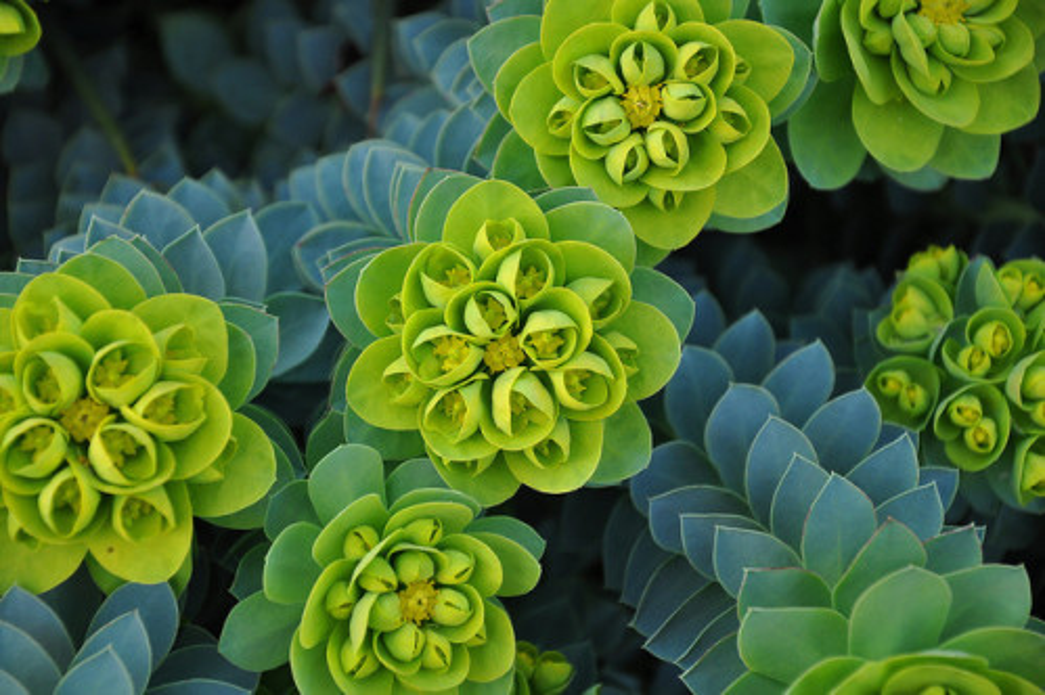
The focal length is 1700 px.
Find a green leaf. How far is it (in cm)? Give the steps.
Position in the image: (790, 639)
Edge pixels: (740, 647), (847, 629)
Size in the image = √((847 − 740)² + (647 − 629)²) = 109 px
Actual size ≈ 2.1 cm
Distance = focal length × actual size / size in the image = 1700 × 2.1 / 109 = 32.8 cm
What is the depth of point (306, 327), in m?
0.387
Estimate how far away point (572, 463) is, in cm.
34.8
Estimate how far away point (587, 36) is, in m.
0.363
